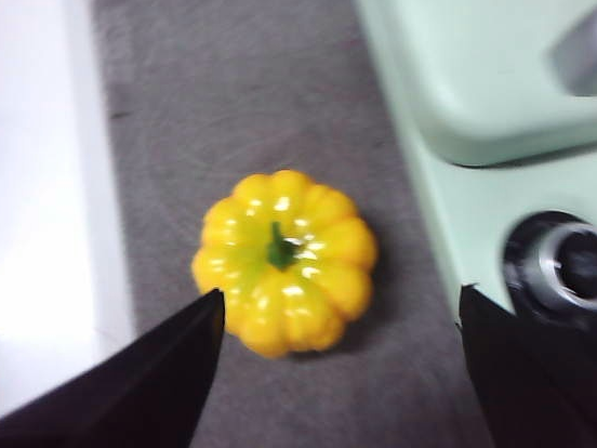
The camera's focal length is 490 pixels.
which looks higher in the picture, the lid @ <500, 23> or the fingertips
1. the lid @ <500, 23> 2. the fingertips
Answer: 1. the lid @ <500, 23>
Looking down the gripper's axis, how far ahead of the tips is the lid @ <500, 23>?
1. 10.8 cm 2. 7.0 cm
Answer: 1. 10.8 cm
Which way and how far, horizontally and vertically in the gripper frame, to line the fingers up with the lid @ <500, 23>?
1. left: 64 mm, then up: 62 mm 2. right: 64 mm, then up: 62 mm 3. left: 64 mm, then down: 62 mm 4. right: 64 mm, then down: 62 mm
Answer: 2. right: 64 mm, then up: 62 mm
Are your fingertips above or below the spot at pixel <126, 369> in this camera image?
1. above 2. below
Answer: 1. above
